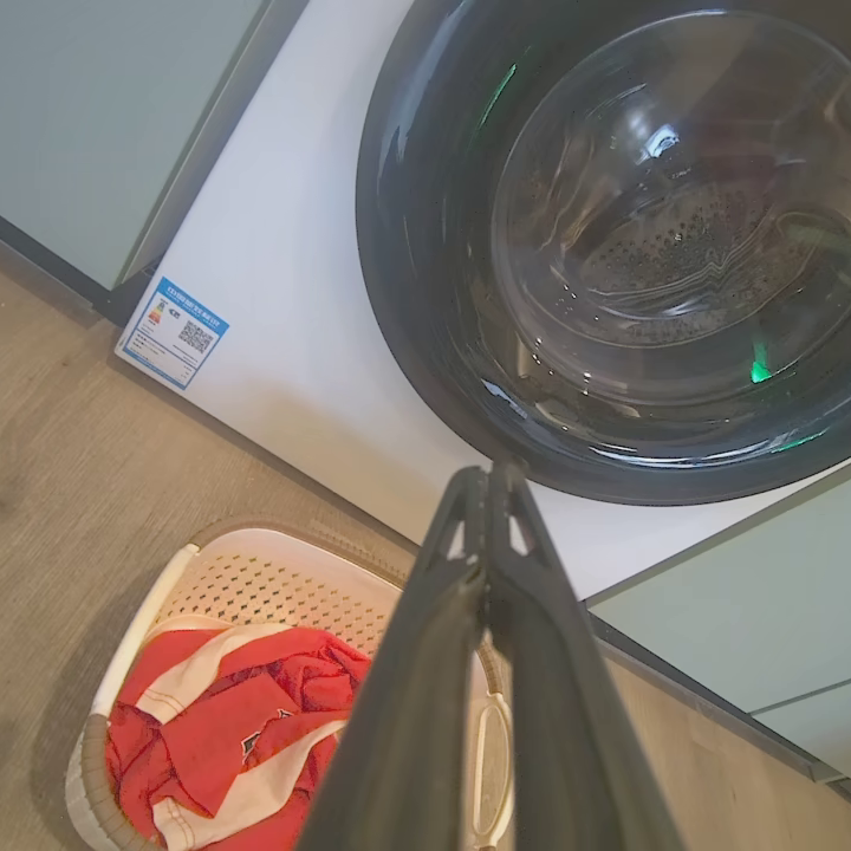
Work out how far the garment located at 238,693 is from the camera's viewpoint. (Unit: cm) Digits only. 43.6
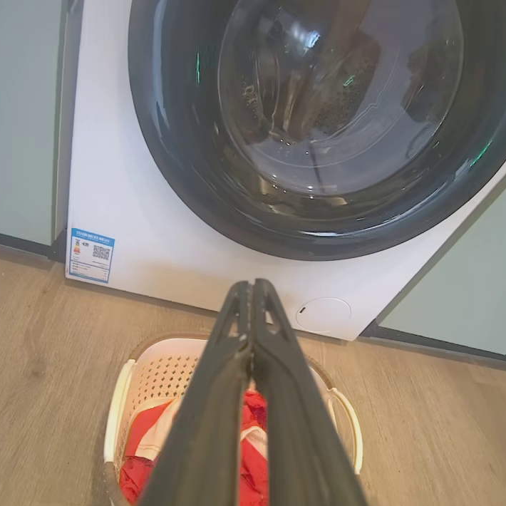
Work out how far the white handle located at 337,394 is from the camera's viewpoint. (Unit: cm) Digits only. 48.9
